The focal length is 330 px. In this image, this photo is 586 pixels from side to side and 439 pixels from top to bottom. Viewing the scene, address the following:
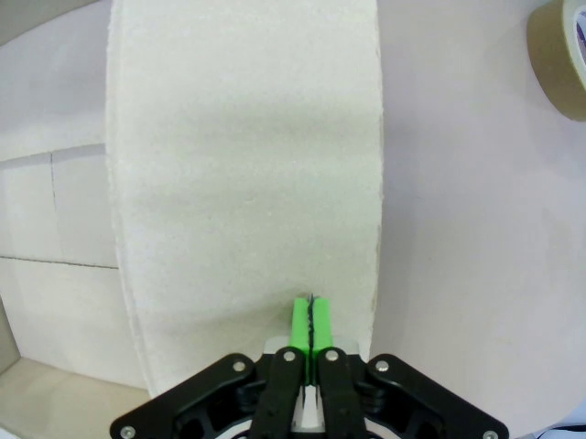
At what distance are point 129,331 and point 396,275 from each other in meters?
0.220

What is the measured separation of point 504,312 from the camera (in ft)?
0.763

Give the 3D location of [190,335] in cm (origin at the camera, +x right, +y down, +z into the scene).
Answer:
(-4.4, 4.7, 13.2)

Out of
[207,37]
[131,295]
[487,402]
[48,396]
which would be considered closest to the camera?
[207,37]

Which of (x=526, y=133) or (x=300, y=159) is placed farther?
(x=526, y=133)

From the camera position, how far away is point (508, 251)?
0.221 m

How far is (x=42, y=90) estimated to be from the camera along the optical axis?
19.8 cm

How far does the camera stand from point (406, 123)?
20.4cm

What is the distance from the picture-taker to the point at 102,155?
21.1 cm

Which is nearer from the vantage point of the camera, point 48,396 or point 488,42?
point 488,42

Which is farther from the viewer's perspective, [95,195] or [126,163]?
[95,195]

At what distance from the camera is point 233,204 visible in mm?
120

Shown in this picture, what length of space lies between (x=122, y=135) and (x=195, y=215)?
0.044m

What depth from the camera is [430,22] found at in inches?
7.34

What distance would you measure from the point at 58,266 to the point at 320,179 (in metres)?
0.247

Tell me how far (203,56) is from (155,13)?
0.032 m

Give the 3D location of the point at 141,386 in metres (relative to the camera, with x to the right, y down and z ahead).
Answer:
(-0.141, 0.148, 0.256)

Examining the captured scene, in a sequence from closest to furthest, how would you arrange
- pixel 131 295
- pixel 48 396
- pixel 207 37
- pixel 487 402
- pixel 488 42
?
pixel 207 37, pixel 131 295, pixel 488 42, pixel 48 396, pixel 487 402

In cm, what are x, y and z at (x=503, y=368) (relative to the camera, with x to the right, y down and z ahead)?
(20.1, 13.5, 24.6)

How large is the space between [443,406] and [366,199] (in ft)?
0.265

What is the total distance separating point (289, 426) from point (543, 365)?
33.0 centimetres

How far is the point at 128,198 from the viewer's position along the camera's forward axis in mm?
118

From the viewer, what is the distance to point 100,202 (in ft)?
0.718
